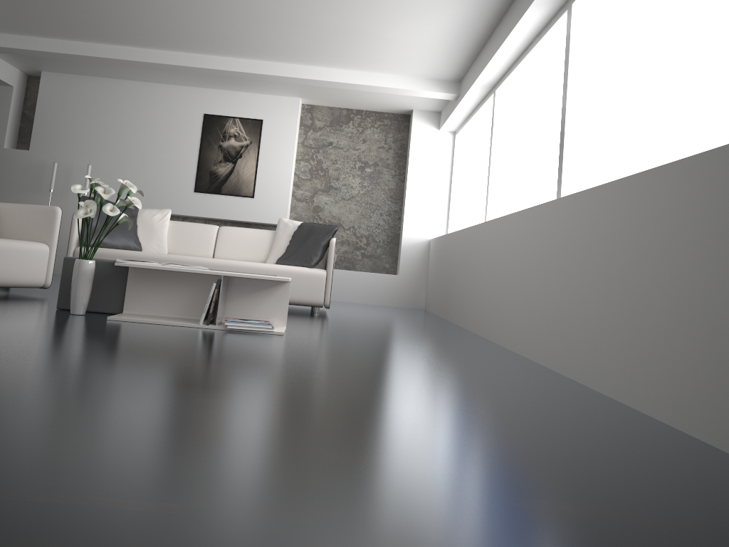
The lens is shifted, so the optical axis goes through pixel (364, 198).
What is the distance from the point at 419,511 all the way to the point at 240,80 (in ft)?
22.4

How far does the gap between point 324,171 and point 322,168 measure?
0.05 m

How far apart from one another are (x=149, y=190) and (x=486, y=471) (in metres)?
7.10

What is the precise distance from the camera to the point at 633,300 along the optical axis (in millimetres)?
2337

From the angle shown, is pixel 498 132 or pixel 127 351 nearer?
pixel 127 351

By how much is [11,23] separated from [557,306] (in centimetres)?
590

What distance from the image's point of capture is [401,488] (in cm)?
118

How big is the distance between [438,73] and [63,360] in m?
5.08

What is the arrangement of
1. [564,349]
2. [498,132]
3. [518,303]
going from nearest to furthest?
[564,349], [518,303], [498,132]

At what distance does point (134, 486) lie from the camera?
3.48 ft

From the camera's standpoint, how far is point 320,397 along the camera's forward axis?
1.94 m

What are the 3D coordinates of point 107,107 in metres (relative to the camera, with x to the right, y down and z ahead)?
(-3.23, -1.13, 7.86)

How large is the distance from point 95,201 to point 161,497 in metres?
2.96

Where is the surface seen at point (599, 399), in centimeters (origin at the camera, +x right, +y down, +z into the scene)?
(89, 76, 237)

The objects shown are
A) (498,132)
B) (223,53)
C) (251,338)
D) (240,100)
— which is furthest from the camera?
(240,100)

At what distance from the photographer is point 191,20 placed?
5687 millimetres

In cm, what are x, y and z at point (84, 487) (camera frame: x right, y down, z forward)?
(-46, 48, 104)

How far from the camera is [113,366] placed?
6.94 feet

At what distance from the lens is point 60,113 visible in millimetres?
7828

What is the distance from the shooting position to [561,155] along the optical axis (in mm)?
3908

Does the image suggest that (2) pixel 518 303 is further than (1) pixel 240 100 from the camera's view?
No

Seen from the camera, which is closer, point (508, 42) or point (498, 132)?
point (508, 42)

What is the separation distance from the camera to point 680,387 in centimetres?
197
